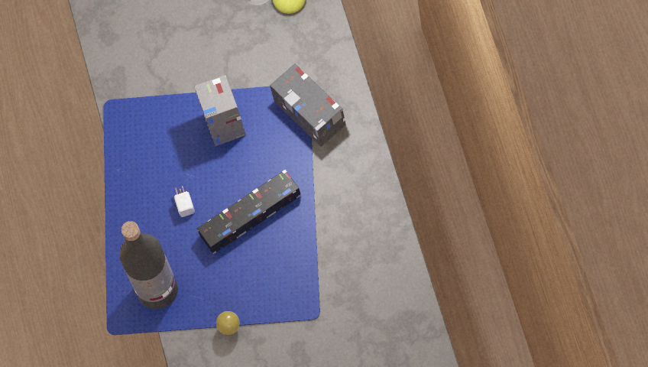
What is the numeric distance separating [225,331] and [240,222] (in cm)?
20.9

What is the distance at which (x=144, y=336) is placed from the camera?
546.4cm

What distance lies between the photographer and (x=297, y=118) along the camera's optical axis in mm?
4721

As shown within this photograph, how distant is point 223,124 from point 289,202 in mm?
188

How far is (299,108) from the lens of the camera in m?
4.683

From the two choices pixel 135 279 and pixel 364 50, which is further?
pixel 364 50

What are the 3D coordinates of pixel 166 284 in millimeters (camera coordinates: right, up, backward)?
(-281, -180, -4565)

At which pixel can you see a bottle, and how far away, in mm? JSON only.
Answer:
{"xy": [147, 267], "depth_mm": 4462}

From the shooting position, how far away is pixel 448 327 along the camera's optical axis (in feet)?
17.734

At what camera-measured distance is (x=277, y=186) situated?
4669 mm

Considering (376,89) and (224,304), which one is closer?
(224,304)

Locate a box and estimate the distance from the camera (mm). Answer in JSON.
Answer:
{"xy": [220, 110], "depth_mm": 4638}

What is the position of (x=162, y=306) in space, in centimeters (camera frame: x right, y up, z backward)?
(-29.4, -22.4, -463.2)

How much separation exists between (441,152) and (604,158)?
1.164 feet

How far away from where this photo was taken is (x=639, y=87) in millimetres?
5576

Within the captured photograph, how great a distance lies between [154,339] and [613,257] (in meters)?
0.995

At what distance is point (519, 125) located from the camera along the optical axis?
420.4cm

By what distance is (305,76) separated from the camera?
15.443ft
